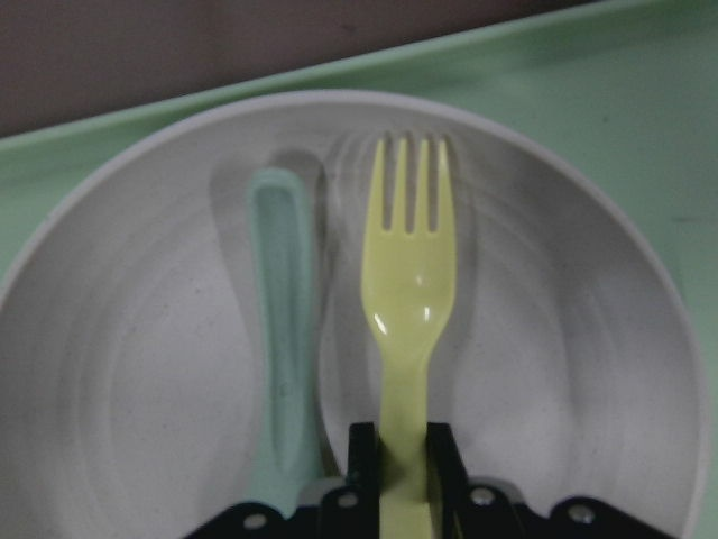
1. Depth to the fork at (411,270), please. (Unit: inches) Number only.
5.6
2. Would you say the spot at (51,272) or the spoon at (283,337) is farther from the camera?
spoon at (283,337)
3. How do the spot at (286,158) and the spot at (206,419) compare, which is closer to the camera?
spot at (286,158)
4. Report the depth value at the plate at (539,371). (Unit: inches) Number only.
6.2
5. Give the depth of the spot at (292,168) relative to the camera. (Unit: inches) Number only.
5.5
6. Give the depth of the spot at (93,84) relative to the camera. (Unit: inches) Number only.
5.8
